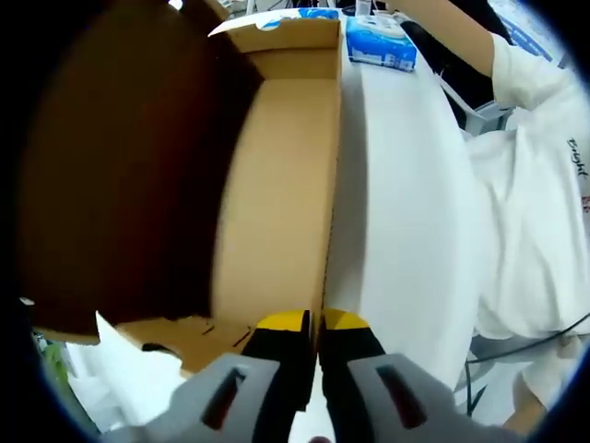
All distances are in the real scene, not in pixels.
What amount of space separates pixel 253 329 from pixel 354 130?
21.0cm

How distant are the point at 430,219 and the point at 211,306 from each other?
218mm

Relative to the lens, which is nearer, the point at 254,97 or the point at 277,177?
the point at 277,177

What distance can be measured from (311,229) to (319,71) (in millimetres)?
196

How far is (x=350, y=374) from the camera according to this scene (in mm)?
49

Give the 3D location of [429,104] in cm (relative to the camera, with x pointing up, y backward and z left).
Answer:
(16.1, -18.8, -16.3)

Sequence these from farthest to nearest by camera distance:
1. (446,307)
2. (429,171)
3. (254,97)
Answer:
(254,97) → (429,171) → (446,307)

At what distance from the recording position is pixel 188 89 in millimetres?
140

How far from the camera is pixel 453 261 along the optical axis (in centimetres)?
14.7

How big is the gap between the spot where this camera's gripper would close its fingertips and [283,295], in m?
0.033

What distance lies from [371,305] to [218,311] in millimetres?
134

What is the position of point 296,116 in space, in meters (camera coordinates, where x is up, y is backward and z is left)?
(0.115, -0.185, 0.013)

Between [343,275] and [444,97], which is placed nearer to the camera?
[343,275]

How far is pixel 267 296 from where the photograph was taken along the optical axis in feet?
0.493

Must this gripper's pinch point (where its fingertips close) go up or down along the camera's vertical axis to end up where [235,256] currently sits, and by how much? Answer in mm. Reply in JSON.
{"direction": "up", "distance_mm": 23}

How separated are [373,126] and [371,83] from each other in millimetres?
85

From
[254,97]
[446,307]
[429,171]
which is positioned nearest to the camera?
[446,307]

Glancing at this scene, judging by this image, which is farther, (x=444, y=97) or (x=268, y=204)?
(x=444, y=97)

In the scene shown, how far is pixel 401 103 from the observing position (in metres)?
0.188

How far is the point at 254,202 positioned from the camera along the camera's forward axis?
0.548 ft

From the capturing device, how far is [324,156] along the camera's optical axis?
0.173m

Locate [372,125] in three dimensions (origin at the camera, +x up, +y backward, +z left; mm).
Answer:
(105, -182, -69)

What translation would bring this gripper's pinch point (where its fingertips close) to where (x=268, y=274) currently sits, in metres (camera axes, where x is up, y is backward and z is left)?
(0.009, -0.030, 0.030)

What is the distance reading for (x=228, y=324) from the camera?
0.141m

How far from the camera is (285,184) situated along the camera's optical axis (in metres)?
0.169

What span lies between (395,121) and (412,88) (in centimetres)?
9.1

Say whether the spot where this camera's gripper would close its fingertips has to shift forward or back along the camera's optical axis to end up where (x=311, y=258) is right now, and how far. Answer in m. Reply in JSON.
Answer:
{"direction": "forward", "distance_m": 0.032}
